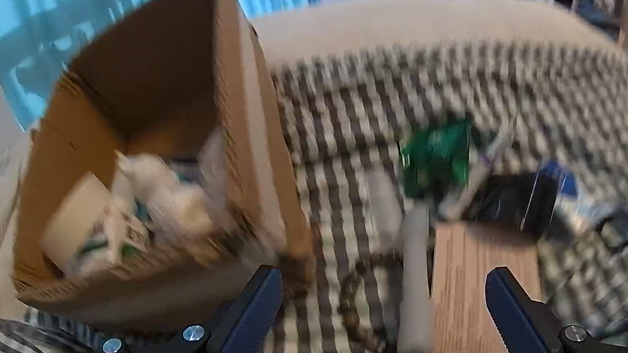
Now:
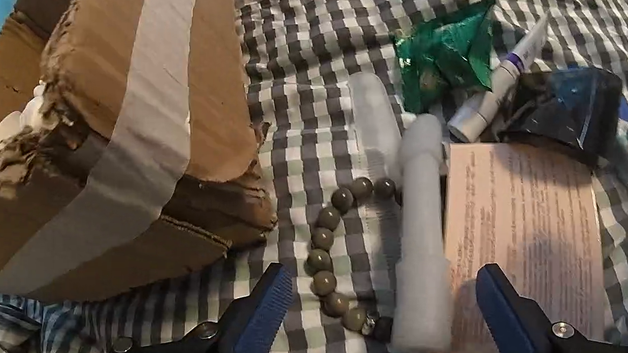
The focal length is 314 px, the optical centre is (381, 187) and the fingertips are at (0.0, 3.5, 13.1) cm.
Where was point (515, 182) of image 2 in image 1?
[479, 249]
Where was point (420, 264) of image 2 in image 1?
[415, 305]
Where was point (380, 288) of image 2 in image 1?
[389, 323]
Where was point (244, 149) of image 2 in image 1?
[304, 233]
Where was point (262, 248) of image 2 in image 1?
[305, 296]
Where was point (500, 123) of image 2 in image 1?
[476, 206]
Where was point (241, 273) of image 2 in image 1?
[290, 314]
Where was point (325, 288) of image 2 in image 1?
[352, 324]
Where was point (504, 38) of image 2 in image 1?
[481, 138]
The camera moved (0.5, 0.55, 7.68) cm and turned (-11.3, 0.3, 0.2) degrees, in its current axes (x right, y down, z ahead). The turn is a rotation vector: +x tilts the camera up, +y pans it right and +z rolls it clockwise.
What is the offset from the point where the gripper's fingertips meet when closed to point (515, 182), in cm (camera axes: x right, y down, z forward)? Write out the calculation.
Match in image 1: (479, 249)
Lens distortion: small
With the camera's turn undone = (479, 249) rotated by (11.3, -0.3, -0.2) degrees = (475, 186)
Parallax in x = 475 − 515 = -40 px
Pixels from centre = 475 − 381 = 94 px
Depth = (focal length × move right − pixels from centre × move ahead) / parallax = (314 × 0.5 − 94 × 7.68) / (-40) = (157 − 721.92) / (-40) = -564.92 / (-40) = 14.1 cm
Right of the camera ≈ 6.4 cm
Down from the camera ≈ -0.2 cm
From the fingertips = (right, down, depth) − fingertips = (6.4, -0.2, 14.1) − (0.0, 3.5, 13.1) = (6.4, -3.7, 1.0) cm
Between the fingers? no
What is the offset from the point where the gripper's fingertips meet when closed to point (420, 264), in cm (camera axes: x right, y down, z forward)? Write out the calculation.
Match in image 1: (415, 305)
Lens distortion: too large to triangulate
Estimated depth ≈ 11.6 cm
Right of the camera = (x − centre x) × depth / focal length = (420 − 381) × 11.6 / 314 = 1.4 cm
Down from the camera = (y − centre y) × depth / focal length = (264 − 187) × 11.6 / 314 = 2.8 cm
From the fingertips = (right, down, depth) − fingertips = (1.4, 2.8, 11.6) − (0.0, 3.5, 13.1) = (1.4, -0.7, -1.5) cm
Between the fingers? yes
